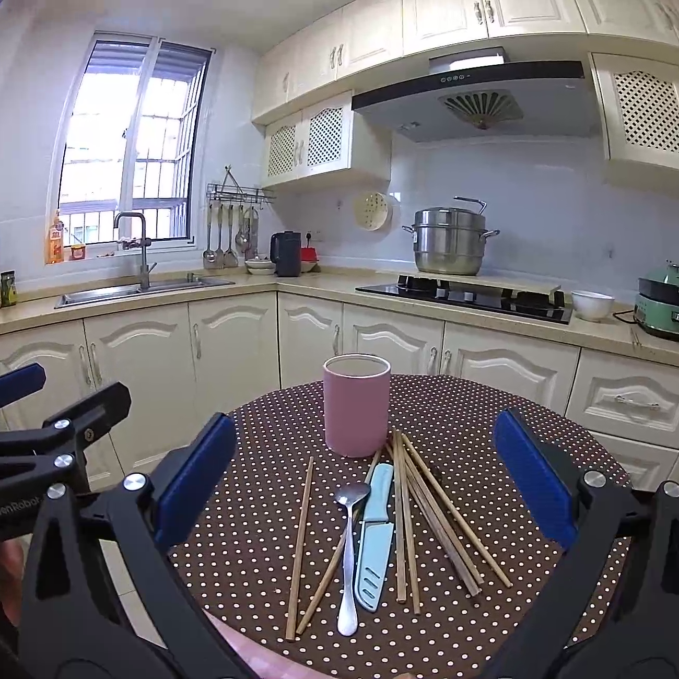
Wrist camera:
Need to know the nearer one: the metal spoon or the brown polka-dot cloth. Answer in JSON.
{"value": "metal spoon"}
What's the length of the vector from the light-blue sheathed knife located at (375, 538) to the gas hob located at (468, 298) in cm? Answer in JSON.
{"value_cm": 82.2}
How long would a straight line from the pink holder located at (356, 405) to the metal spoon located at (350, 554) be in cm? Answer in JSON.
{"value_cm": 16.8}
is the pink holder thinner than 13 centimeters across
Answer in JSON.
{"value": true}
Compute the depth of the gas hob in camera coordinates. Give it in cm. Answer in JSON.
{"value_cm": 95.1}
